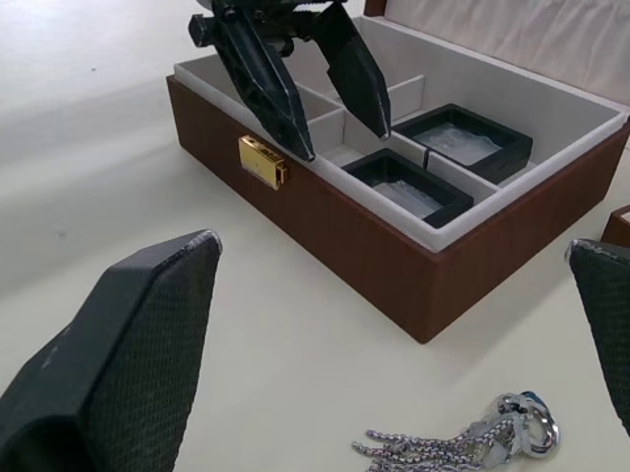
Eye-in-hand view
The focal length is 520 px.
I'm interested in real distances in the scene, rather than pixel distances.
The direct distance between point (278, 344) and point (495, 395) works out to 3.7 inches.
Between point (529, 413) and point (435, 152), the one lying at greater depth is point (435, 152).
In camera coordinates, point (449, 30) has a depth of 14.3 inches.
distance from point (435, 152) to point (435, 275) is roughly 4.3 inches
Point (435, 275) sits 7.8 inches from the camera.
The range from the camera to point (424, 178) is 11.2 inches.
